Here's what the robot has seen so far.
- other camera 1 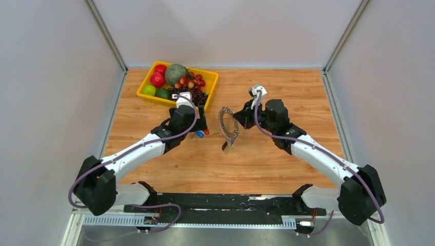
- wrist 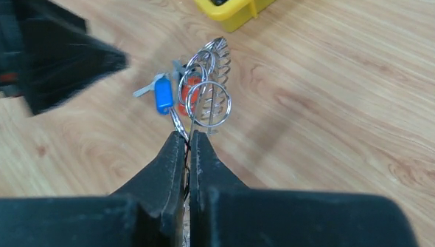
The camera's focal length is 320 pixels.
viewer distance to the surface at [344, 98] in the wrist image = 34 cm.
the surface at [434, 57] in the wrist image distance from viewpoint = 33 cm.
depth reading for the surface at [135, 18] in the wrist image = 44 cm.
